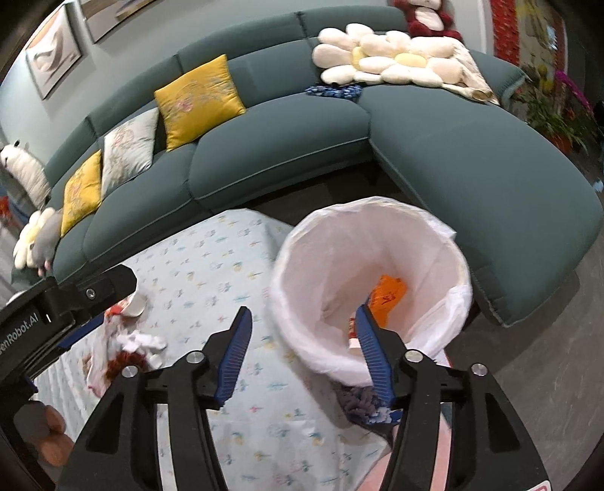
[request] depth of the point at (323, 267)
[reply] 41.2 cm
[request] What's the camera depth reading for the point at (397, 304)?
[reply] 41.9 cm
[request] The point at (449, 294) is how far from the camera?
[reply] 24.1 cm
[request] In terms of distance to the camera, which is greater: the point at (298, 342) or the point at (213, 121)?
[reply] the point at (213, 121)
